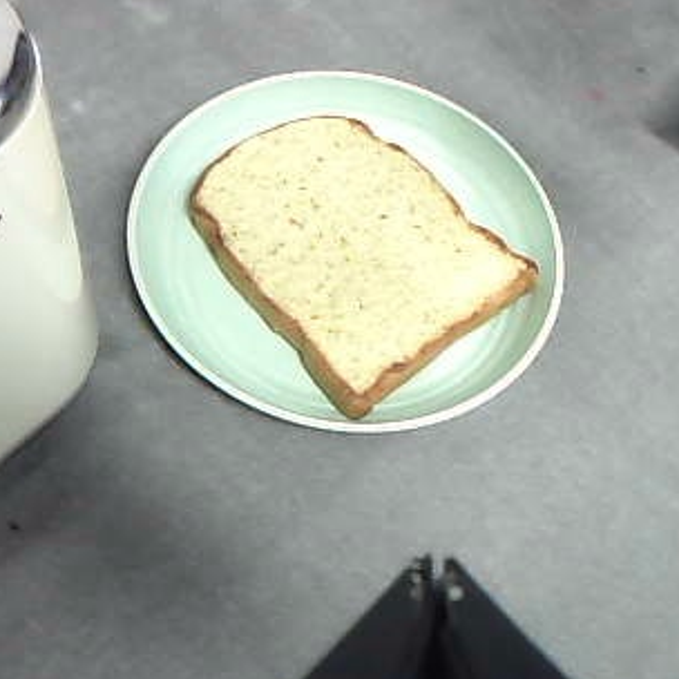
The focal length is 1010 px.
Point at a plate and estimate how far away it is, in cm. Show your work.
Pixel: (190, 302)
Endpoints: (128, 252), (561, 252)
Size in the image = 561 - 128 = 433 px
Real size ≈ 20.5 cm
Distance from the camera = focal length * real size / size in the image = 1010 * 20.5 / 433 = 47.8 cm
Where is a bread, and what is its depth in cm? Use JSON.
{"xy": [331, 228], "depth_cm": 48.0}
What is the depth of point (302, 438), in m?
0.442
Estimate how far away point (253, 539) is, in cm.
41.7
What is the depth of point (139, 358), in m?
0.447
